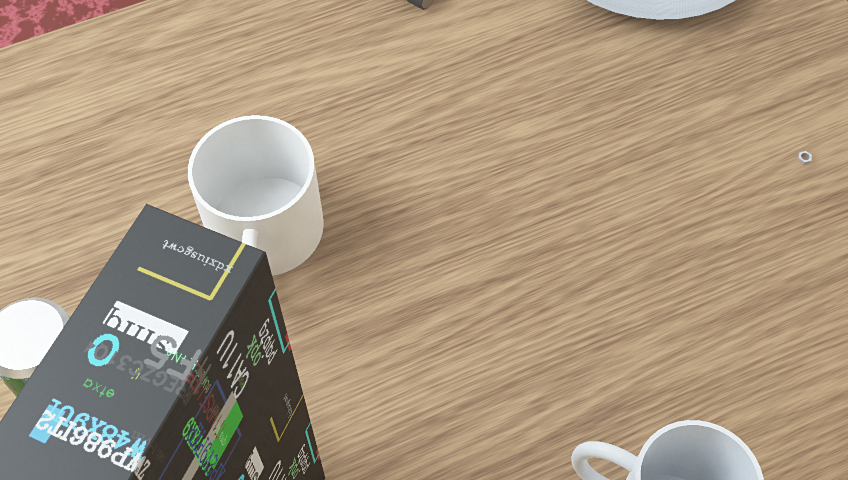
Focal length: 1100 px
The estimated depth of the spot at pixel (252,178) from the camera is 858 millimeters.
The picture puts the mug located at (259,184) at a depth of 857 millimeters.
Relative to the camera, the spot at pixel (410,316) sits at a depth of 805 millimeters.
In this photo, of the spot at pixel (284,440) and the spot at pixel (531,194), the more distant one is the spot at pixel (531,194).
From where the picture was taken, the spot at pixel (806,65) is about 919 millimeters away.
